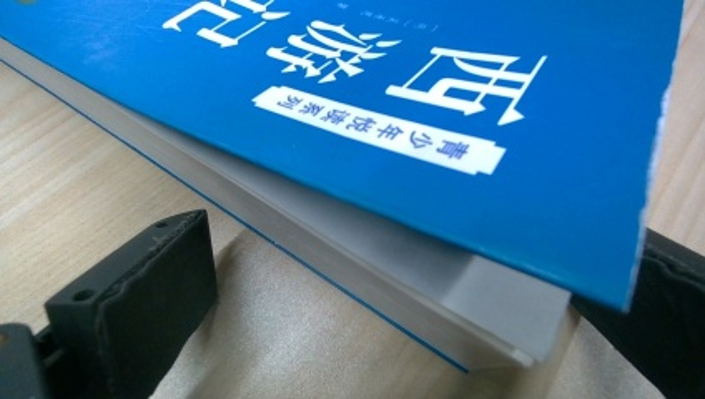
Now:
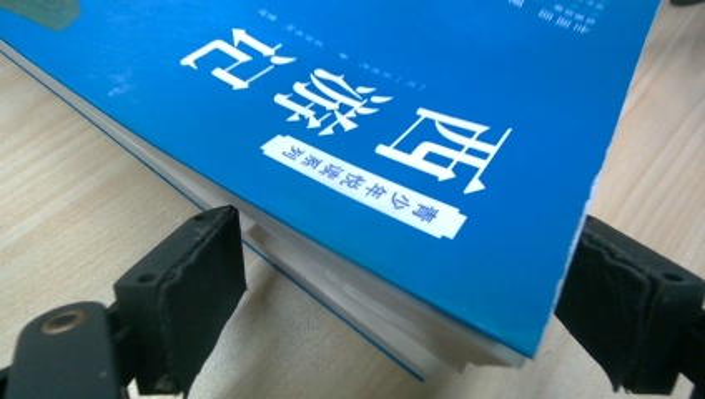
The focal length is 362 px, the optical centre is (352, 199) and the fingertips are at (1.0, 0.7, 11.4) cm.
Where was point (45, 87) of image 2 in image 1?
[27, 79]
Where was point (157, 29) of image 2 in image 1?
out of view
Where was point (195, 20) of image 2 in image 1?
out of view
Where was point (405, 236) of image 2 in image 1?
[430, 176]
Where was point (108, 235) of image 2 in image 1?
[92, 226]
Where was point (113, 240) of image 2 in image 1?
[97, 231]
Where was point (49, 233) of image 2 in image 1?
[26, 228]
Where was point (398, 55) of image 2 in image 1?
out of view
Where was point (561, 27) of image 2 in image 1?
out of view
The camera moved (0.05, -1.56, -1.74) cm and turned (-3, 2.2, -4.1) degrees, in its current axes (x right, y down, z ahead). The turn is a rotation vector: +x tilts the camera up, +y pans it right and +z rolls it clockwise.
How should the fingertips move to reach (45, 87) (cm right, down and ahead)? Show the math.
Same point in image 1: (27, 79)
Lens distortion: small
With the camera's turn undone = (27, 79) rotated by (3, -2.2, 4.1) degrees = (4, 28)
Shift in y = 28 - 87 = -59 px
Pixels from centre = 28 - 199 = -171 px
Depth = (focal length * move down - pixels from centre * move ahead) / shift = (362 * (-1.56) - (-171) * (-1.74)) / (-59) = (-564.72 - 297.54) / (-59) = -862.26 / (-59) = 14.6 cm
Right of the camera = (x - centre x) * depth / focal length = (45 - 352) * 14.6 / 362 = -12.4 cm
Down from the camera = (y - centre y) * depth / focal length = (87 - 199) * 14.6 / 362 = -4.5 cm
From the fingertips = (right, down, depth) - fingertips = (-12.4, -4.5, 14.6) - (1.0, 0.7, 11.4) = (-13.4, -5.2, 3.2) cm
Between the fingers? no
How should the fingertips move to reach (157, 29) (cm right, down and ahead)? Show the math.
Same point in image 1: out of view, so can't triangulate
Depth: about 12.7 cm
Right of the camera = (x - centre x) * depth / focal length = (157 - 352) * 12.7 / 362 = -6.8 cm
Down from the camera = (y - centre y) * depth / focal length = (29 - 199) * 12.7 / 362 = -6.0 cm
From the fingertips = (right, down, depth) - fingertips = (-6.8, -6.0, 12.7) - (1.0, 0.7, 11.4) = (-7.8, -6.7, 1.3) cm
Between the fingers? no
